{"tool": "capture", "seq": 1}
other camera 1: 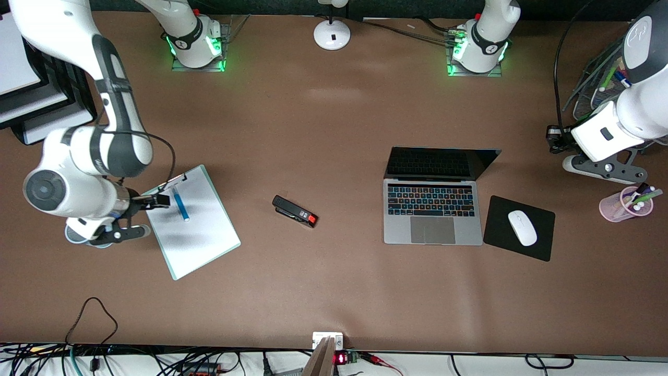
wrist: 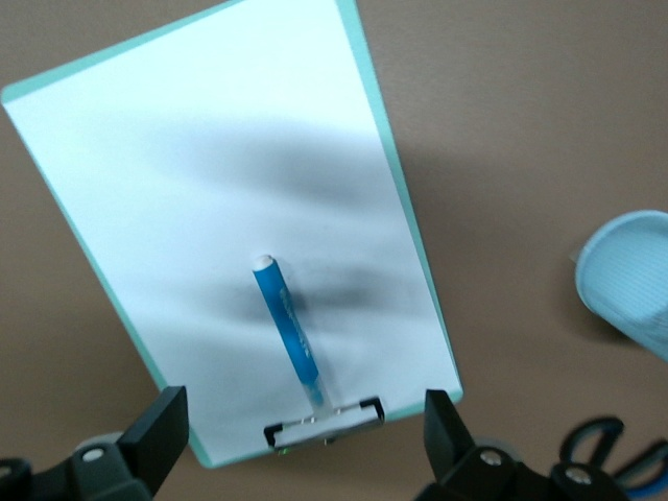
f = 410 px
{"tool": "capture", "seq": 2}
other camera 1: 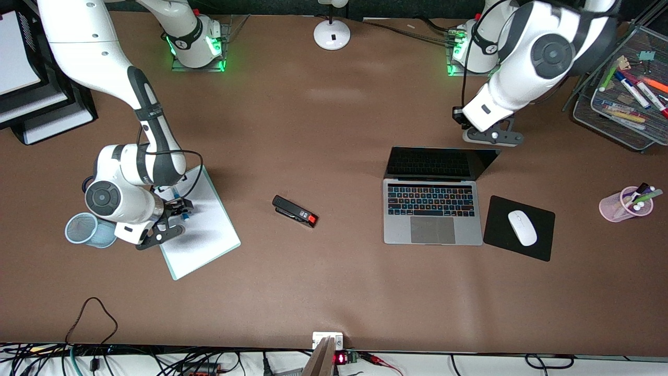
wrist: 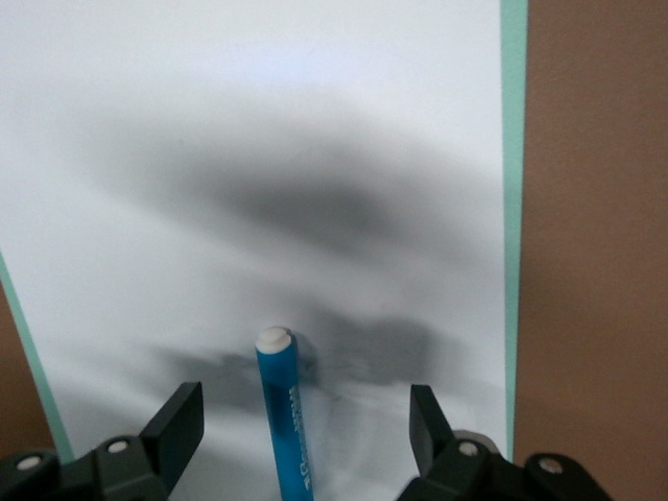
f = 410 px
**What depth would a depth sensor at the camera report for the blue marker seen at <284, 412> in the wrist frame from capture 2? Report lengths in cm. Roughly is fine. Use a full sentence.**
The blue marker seen at <284, 412> in the wrist frame from capture 2 is at a depth of 17 centimetres.

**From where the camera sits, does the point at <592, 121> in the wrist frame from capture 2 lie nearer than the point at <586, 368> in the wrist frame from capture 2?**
yes

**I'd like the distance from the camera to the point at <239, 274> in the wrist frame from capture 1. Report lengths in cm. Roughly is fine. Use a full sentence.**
From where the picture was taken, the point at <239, 274> in the wrist frame from capture 1 is about 28 centimetres away.

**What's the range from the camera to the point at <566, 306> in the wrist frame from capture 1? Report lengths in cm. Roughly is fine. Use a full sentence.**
Along the camera's viewing axis, the point at <566, 306> in the wrist frame from capture 1 is 29 centimetres out.

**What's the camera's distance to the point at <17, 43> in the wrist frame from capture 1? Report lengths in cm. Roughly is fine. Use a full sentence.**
The point at <17, 43> in the wrist frame from capture 1 is at a depth of 24 centimetres.

